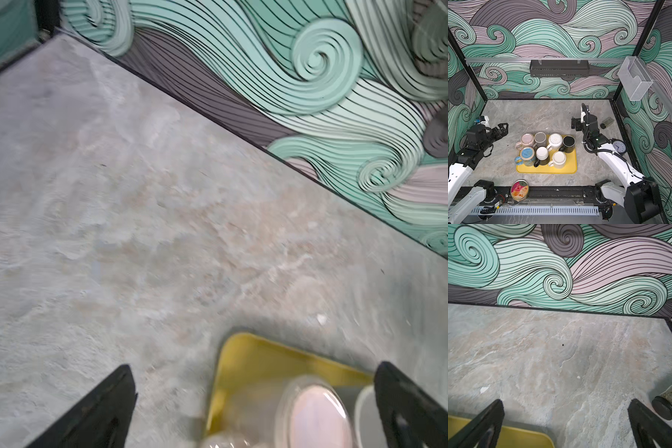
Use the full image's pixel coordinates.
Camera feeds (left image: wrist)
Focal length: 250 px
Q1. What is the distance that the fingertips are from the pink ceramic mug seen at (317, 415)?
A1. That's about 172 millimetres.

